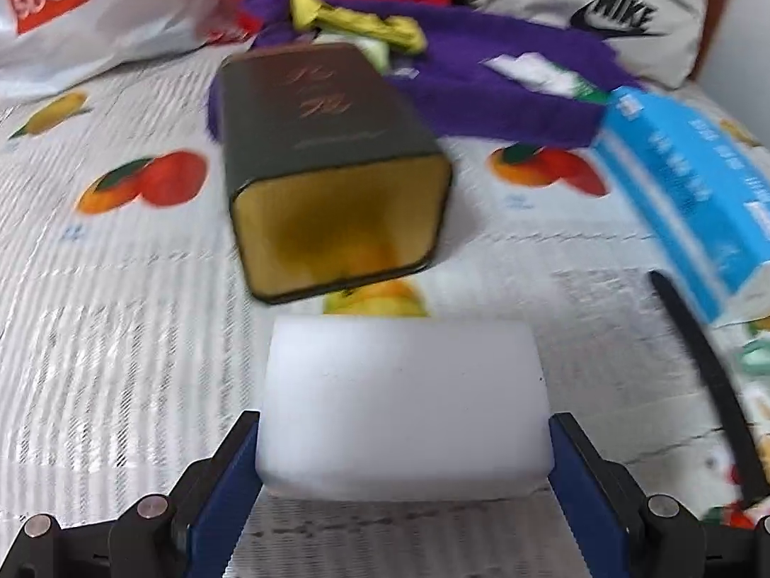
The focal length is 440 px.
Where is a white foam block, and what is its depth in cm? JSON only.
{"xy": [403, 411], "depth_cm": 11.0}
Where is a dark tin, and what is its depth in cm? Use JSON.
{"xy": [330, 160], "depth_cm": 13.2}
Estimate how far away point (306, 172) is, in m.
0.129
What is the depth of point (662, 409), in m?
0.159
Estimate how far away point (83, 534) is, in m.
0.061
